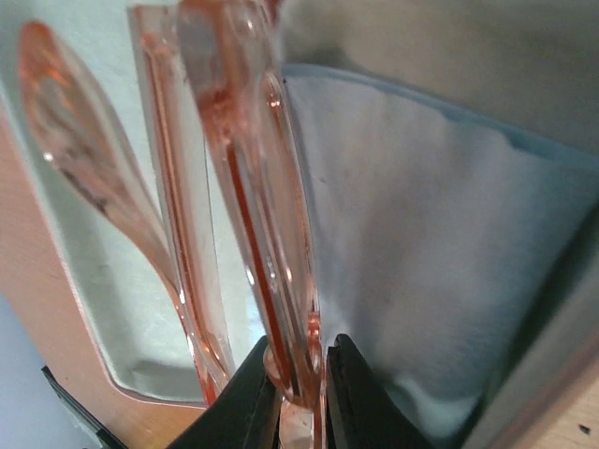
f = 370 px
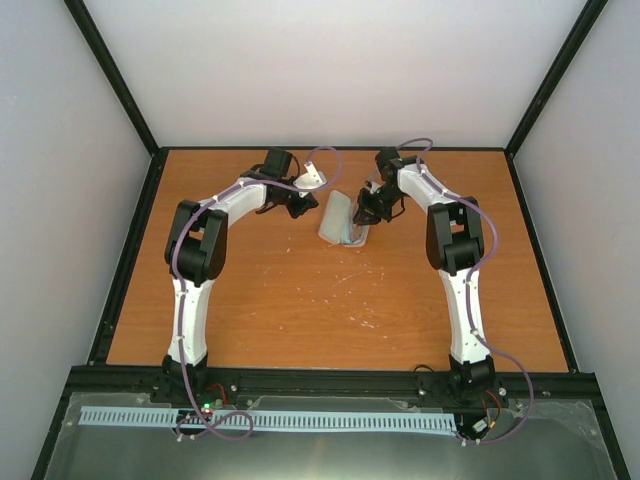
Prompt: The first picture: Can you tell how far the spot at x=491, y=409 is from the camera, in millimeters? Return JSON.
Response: {"value_mm": 95}

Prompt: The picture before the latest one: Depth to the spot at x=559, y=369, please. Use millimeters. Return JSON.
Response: {"value_mm": 80}

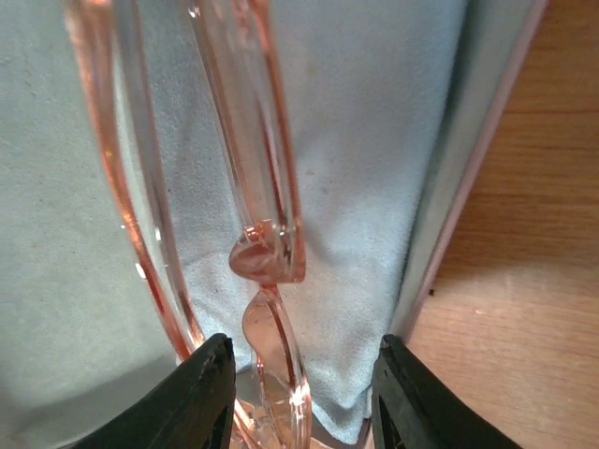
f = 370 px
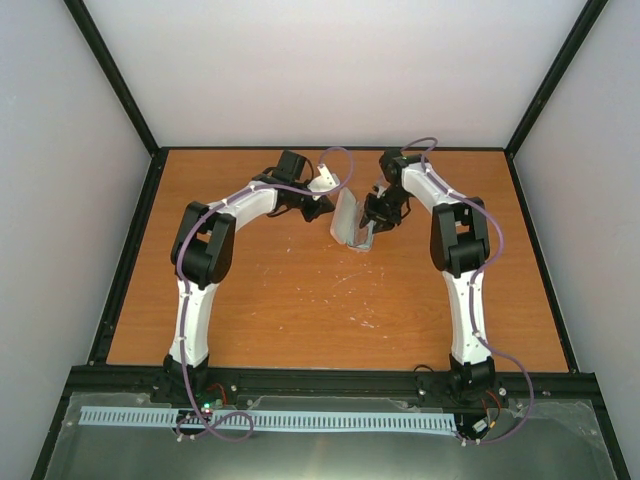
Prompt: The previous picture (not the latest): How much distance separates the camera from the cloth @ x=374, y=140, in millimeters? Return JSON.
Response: {"value_mm": 78}

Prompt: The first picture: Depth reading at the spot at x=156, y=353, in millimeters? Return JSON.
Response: {"value_mm": 162}

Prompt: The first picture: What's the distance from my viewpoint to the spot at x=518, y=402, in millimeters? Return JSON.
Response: {"value_mm": 90}

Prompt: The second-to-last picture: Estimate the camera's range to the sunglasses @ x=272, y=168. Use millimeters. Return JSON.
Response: {"value_mm": 87}

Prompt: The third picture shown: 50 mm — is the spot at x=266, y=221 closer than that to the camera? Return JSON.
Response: {"value": false}

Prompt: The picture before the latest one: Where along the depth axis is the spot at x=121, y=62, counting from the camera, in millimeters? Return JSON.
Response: {"value_mm": 81}

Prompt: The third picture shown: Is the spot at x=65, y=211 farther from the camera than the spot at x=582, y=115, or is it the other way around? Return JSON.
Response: {"value": "spot at x=65, y=211"}

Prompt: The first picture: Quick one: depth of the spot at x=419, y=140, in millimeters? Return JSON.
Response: {"value_mm": 70}

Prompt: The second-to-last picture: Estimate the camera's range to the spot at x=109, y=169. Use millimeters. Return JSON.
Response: {"value_mm": 96}

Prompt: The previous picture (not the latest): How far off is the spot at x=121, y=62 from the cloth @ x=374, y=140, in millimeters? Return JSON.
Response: {"value_mm": 59}

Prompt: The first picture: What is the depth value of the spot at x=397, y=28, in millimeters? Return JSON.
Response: {"value_mm": 64}

